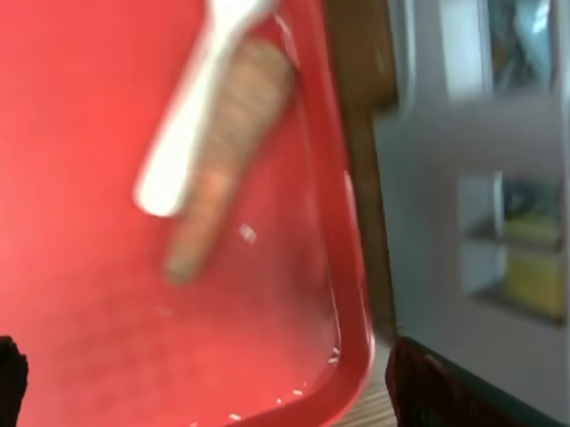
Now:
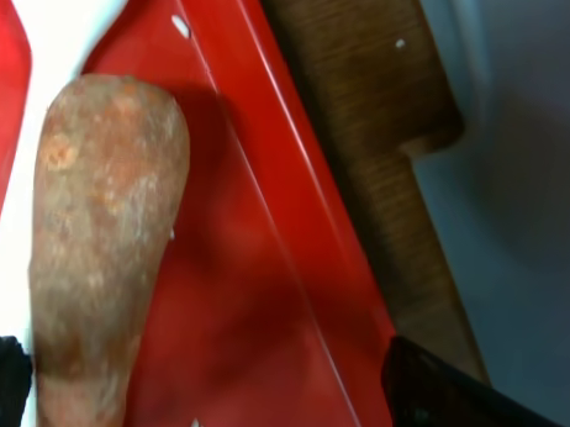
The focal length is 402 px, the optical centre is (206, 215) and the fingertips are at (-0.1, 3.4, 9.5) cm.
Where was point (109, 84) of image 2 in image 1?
[272, 49]
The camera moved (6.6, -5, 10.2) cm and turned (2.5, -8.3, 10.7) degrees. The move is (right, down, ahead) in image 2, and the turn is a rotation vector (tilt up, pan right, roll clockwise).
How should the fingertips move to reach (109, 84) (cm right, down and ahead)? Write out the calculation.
In image 1: (272, 49)
Lens distortion: small
Without the rotation = (272, 49) rotated by (-2.5, 8.3, -10.7) degrees = (300, 50)
Parallax in x = 300 - 109 = 191 px
Pixels from centre = 300 - 206 = 94 px
Depth = (focal length * move right - pixels from centre * move ahead) / parallax = (402 * 6.6 - 94 * 10.2) / 191 = (2653.2 - 958.8) / 191 = 1694.4 / 191 = 8.9 cm
Right of the camera = (x - centre x) * depth / focal length = (109 - 206) * 8.9 / 402 = -2.1 cm
Down from the camera = (y - centre y) * depth / focal length = (84 - 215) * 8.9 / 402 = -2.9 cm
Offset = (right, down, depth) - fingertips = (-2.1, -2.9, 8.9) - (-0.1, 3.4, 9.5) = (-2.0, -6.3, -0.6) cm
Between the fingers? no
